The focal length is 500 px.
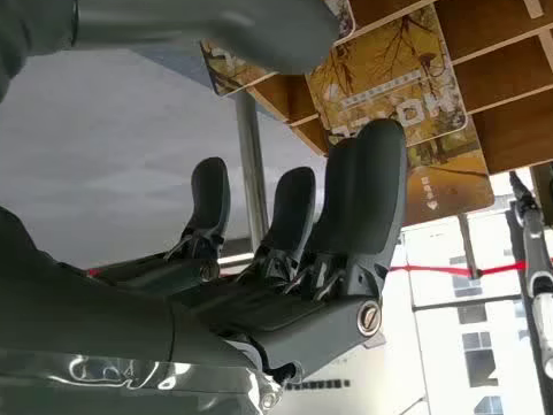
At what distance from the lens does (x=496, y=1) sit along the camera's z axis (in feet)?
0.383

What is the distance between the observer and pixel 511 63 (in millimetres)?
131

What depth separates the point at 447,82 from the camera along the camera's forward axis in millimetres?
123

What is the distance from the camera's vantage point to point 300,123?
15.2 cm

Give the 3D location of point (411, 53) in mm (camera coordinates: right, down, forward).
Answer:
(35, -40, 126)

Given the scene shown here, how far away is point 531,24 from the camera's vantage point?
4.37 inches

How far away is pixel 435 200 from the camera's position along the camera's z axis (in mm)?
162

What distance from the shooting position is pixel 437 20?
121 mm

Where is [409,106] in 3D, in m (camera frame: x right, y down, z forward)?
(0.036, -0.027, 0.130)

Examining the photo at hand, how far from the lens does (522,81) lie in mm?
129

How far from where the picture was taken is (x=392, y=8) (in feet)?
0.370
